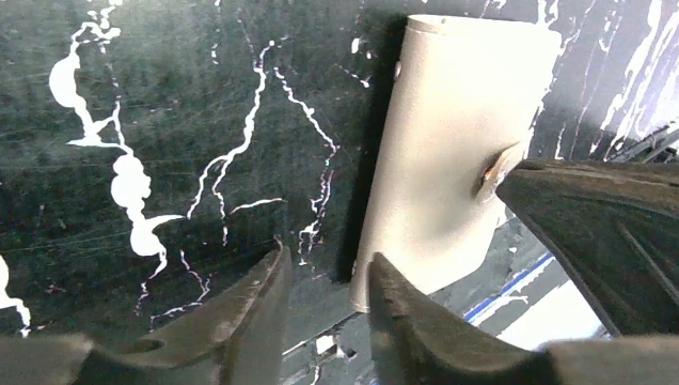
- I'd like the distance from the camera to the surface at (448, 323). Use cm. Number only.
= 8.5
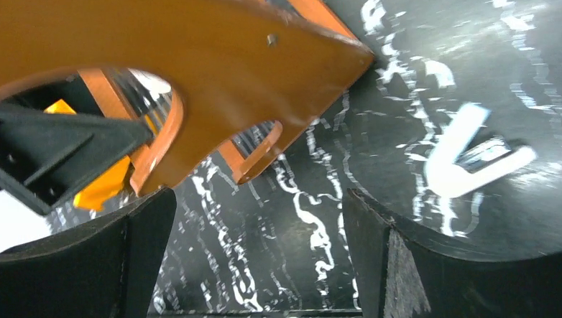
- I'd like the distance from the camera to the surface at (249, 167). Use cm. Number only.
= 32.9
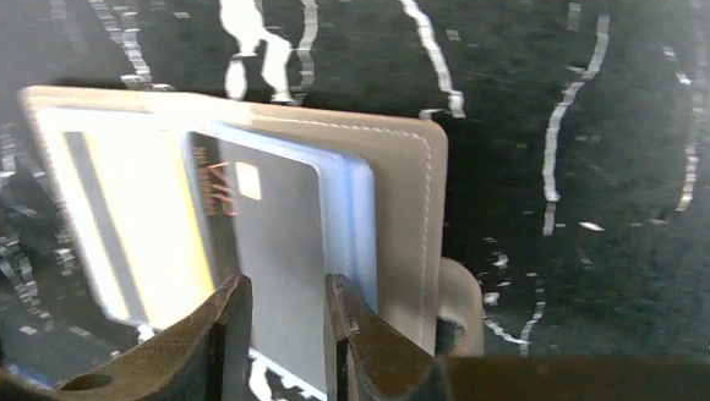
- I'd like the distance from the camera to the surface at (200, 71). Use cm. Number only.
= 16.3
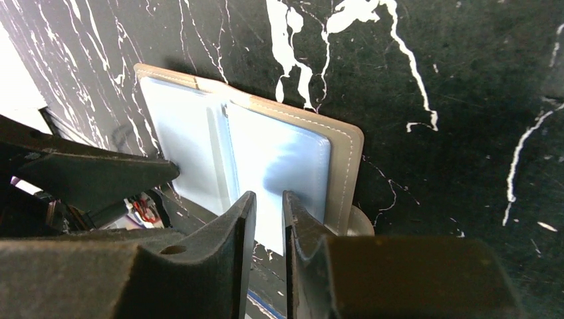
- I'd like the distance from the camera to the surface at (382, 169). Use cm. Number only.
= 11.6
